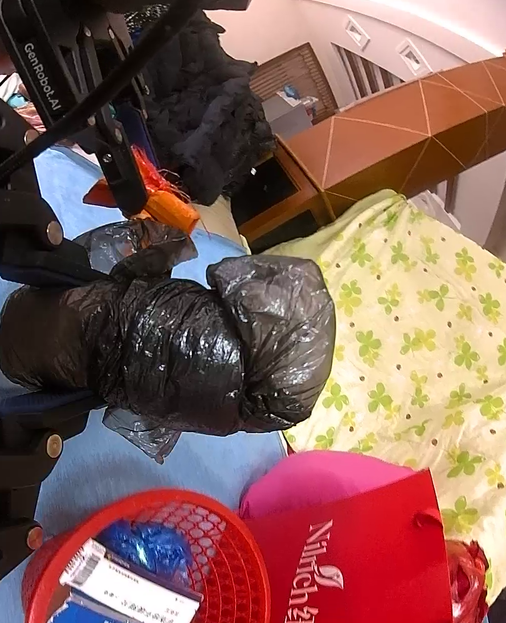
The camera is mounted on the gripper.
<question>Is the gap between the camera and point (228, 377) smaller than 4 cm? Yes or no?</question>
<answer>No.</answer>
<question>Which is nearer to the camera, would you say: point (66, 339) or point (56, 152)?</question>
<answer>Point (66, 339).</answer>
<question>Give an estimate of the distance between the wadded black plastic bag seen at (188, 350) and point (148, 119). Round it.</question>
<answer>85 cm.</answer>
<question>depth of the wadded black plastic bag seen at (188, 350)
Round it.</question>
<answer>8 cm.</answer>
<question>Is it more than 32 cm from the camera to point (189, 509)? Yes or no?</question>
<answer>No.</answer>
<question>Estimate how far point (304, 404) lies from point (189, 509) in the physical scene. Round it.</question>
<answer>20 cm.</answer>
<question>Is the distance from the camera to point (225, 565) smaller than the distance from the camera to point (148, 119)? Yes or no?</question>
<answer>Yes.</answer>
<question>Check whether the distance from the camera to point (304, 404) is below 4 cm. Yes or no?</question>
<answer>No.</answer>
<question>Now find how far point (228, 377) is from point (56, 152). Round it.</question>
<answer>65 cm.</answer>
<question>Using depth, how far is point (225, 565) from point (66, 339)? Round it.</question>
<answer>30 cm.</answer>
